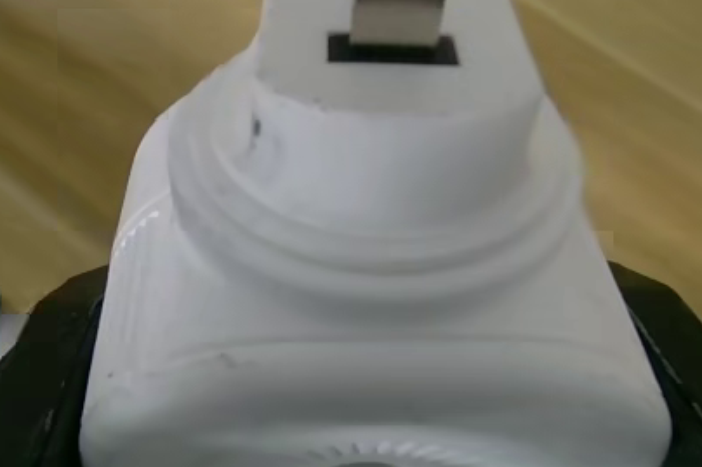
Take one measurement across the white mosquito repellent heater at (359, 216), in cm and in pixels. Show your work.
Actual size ≈ 5.0 cm
Endpoints: (104, 301), (574, 145)
Apparent size = √((574 − 104)² + (301 − 145)²) = 495 px
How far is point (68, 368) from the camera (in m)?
0.068
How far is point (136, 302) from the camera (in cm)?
6.4
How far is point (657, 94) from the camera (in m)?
0.158
